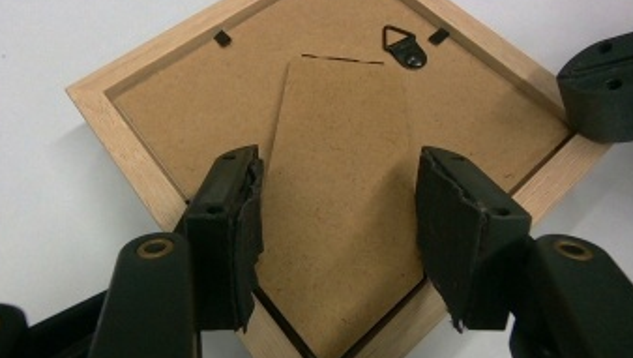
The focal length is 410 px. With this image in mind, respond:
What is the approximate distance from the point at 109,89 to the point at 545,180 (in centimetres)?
13.0

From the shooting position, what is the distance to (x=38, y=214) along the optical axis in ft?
0.449

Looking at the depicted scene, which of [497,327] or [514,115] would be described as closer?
[497,327]

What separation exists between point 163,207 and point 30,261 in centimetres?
6.2

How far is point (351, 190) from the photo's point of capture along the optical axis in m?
0.105

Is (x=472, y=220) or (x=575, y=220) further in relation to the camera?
(x=575, y=220)

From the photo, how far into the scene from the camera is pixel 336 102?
12.1 cm

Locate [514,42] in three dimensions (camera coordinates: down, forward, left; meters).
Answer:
(-0.058, 0.172, -0.083)

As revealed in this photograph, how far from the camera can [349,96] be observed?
0.122 m

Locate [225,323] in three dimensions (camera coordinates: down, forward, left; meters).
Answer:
(0.026, 0.073, 0.016)

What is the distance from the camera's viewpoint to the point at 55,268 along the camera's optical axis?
0.425 feet

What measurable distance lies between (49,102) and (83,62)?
2.2 centimetres

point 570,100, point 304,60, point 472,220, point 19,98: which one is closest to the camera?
point 472,220

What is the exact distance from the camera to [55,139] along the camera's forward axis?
0.149 meters

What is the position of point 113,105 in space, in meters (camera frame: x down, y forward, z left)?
(-0.022, 0.121, 0.062)

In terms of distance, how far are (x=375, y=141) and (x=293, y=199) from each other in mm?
27

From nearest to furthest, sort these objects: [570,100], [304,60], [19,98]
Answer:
[570,100] < [304,60] < [19,98]

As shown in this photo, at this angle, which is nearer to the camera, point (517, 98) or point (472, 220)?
point (472, 220)

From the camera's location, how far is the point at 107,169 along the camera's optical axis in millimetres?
145

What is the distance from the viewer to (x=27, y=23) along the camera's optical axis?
0.174 m

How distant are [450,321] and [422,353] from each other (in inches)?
0.51

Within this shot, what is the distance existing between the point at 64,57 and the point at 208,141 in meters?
0.097

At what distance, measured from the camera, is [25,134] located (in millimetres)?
150
